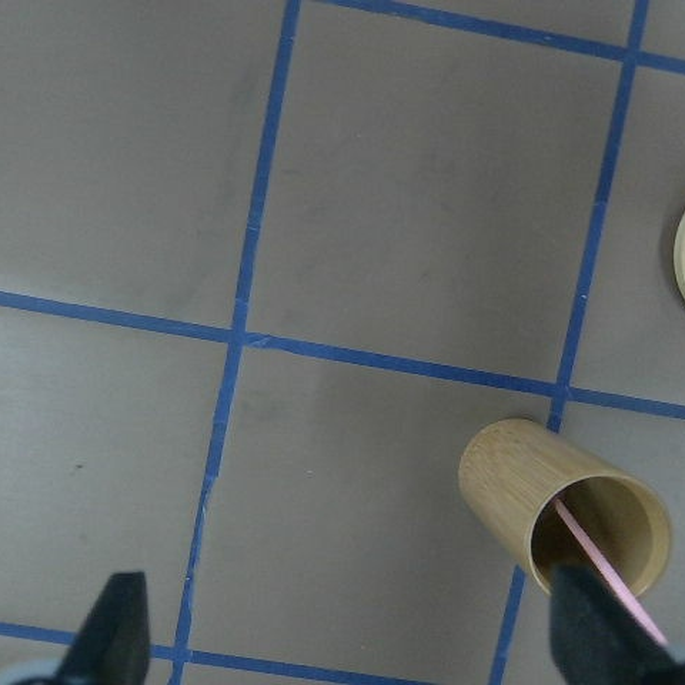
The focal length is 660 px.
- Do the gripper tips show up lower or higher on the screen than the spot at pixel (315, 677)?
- higher
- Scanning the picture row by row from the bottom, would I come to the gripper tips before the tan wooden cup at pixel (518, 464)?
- yes
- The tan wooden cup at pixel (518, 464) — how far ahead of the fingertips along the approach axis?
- ~24.0 cm
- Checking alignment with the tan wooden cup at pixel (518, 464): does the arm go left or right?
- right
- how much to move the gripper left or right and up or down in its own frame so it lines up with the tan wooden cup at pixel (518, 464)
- right 12.3 cm, then down 4.3 cm
